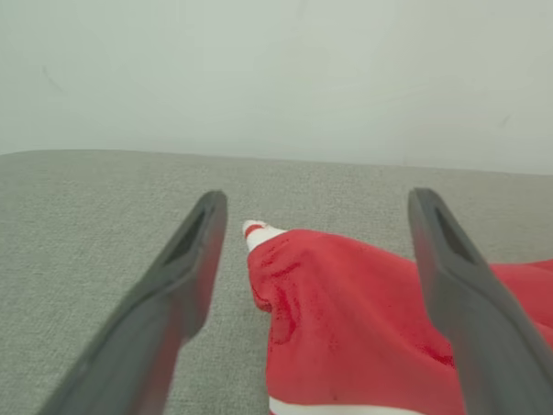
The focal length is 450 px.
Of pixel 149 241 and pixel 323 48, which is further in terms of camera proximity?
pixel 323 48

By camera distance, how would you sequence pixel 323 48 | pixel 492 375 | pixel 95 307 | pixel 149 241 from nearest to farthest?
1. pixel 492 375
2. pixel 95 307
3. pixel 149 241
4. pixel 323 48

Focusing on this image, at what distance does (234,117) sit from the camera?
0.578m

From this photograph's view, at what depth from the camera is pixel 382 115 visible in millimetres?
555

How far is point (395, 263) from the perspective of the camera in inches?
7.34

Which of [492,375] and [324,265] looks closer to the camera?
[492,375]

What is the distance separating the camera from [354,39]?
515mm

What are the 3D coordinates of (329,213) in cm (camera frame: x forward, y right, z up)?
(33.5, 4.1, -0.4)

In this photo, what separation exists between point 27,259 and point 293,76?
36.4 centimetres

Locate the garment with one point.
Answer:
[551, 338]

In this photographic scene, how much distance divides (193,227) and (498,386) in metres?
0.064

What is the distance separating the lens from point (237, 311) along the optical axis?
9.91 inches

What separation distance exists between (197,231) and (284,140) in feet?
1.637

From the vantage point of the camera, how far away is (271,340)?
18.9cm

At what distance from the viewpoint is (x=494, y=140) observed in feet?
1.822

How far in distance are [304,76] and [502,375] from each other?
1.688ft

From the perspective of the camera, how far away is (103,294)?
26.7 cm

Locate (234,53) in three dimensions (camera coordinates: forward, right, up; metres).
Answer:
(0.538, -0.051, 0.188)
